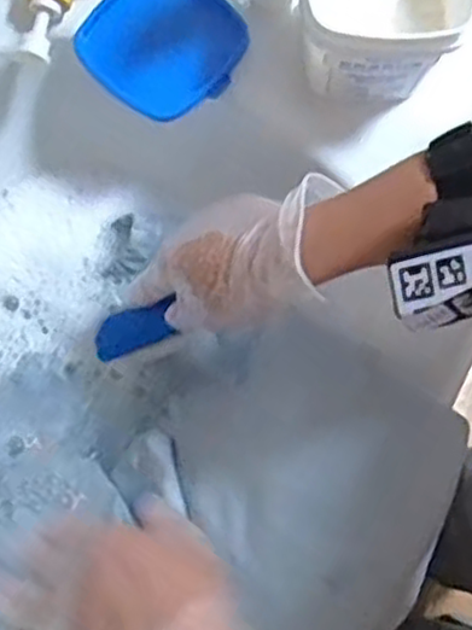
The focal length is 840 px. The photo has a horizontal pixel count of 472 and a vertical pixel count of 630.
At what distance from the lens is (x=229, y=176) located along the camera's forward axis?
0.572m

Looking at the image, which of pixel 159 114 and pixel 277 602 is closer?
pixel 277 602

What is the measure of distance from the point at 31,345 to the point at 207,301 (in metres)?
0.176

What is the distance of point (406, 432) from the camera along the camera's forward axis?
0.445m

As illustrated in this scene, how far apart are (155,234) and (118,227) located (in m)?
0.031

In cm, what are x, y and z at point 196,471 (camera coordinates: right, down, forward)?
(-2.4, 9.3, 52.4)

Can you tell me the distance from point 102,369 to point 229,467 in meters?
0.123

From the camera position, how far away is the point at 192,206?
0.589m

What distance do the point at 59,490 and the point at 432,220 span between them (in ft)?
1.012

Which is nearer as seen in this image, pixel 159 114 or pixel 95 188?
pixel 159 114

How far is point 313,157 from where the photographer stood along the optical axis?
1.723 ft

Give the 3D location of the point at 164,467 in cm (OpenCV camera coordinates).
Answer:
(-4.3, 9.0, 51.6)

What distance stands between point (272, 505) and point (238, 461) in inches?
1.63

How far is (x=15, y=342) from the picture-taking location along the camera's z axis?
1.881ft

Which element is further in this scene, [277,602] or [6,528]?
[6,528]

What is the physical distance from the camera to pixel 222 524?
474mm

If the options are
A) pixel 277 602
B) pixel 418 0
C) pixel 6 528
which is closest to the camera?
pixel 277 602

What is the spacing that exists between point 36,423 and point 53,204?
0.497ft

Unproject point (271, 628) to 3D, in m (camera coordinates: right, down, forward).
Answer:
(0.017, 0.150, 0.430)

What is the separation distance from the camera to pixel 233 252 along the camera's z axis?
1.426ft

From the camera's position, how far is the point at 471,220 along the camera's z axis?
35.4cm

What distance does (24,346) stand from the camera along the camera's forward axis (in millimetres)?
572

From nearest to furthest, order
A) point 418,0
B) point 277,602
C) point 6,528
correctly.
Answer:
point 277,602 → point 418,0 → point 6,528
